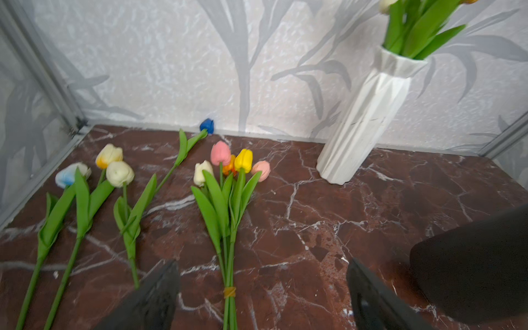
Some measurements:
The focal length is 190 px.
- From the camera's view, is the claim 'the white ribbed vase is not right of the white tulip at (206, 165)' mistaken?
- yes
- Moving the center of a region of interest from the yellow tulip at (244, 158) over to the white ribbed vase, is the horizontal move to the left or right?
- right
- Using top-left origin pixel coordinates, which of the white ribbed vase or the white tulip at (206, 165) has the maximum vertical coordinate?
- the white tulip
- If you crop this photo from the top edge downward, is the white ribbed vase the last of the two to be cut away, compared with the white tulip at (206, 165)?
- no
